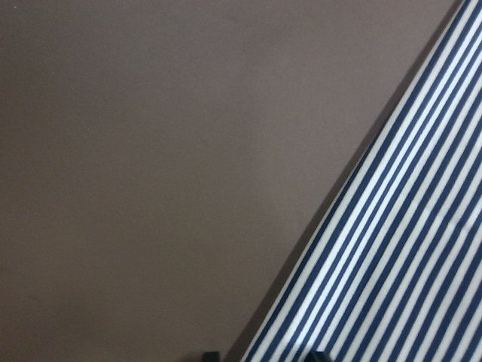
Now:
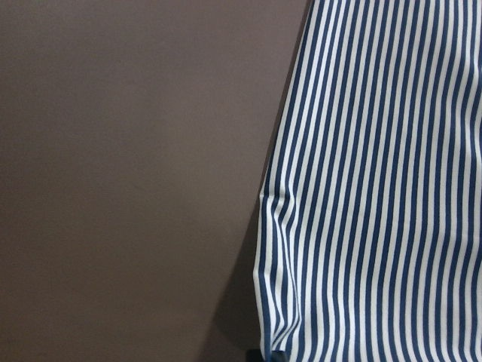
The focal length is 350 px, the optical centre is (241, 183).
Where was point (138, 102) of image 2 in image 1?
[231, 38]
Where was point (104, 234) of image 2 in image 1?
[144, 177]
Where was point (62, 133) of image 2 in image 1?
[133, 47]
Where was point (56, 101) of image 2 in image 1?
[138, 10]
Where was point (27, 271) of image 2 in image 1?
[45, 190]
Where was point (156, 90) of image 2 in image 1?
[255, 30]
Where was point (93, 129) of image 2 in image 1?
[169, 53]
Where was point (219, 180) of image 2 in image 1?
[298, 157]
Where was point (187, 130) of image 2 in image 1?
[278, 87]
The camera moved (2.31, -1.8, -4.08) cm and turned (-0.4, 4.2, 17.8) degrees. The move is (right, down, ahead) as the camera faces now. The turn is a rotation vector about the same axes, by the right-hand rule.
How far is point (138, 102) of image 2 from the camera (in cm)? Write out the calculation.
In image 1: (231, 38)
Lens distortion: small
With the camera's turn undone = (231, 38) rotated by (0.4, -4.2, -17.8) degrees = (161, 48)
Shift in y = 48 - 102 = -54 px
Pixels from centre = 48 - 183 = -135 px
Depth = (focal length × move down - pixels from centre × move ahead) / shift = (350 × (-1.8) - (-135) × (-4.08)) / (-54) = (-630 - 550.8) / (-54) = -1180.8 / (-54) = 21.9 cm
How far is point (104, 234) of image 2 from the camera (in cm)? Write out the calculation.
In image 1: (144, 177)
Lens distortion: small
With the camera's turn undone = (144, 177) rotated by (0.4, -4.2, -17.8) degrees = (119, 209)
Shift in y = 209 - 234 = -25 px
Pixels from centre = 209 - 183 = 26 px
Depth = (focal length × move down - pixels from centre × move ahead) / shift = (350 × (-1.8) - 26 × (-4.08)) / (-25) = (-630 - (-106.08)) / (-25) = -523.92 / (-25) = 21.0 cm
